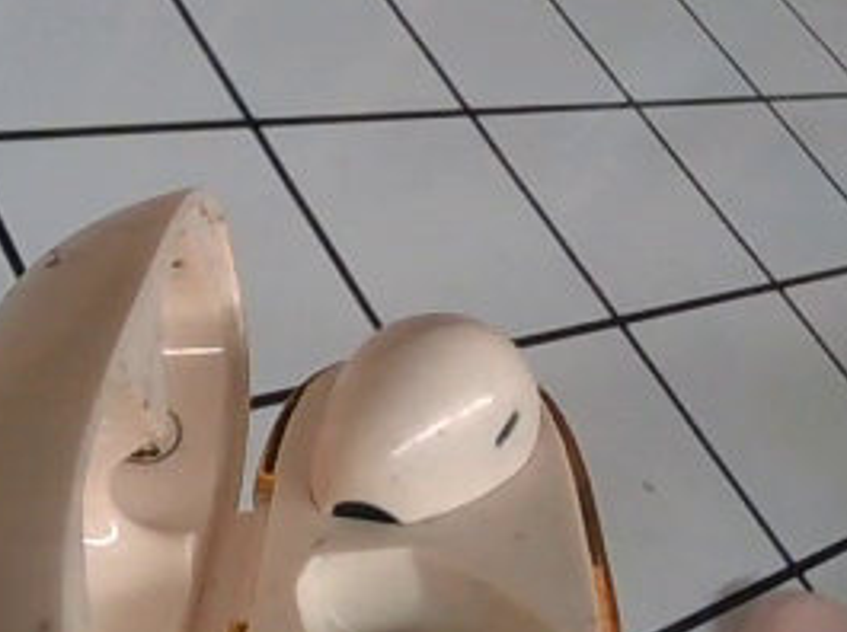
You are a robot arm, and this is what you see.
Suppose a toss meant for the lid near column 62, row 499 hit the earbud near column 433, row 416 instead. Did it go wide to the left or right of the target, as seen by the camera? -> right
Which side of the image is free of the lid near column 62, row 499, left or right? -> right
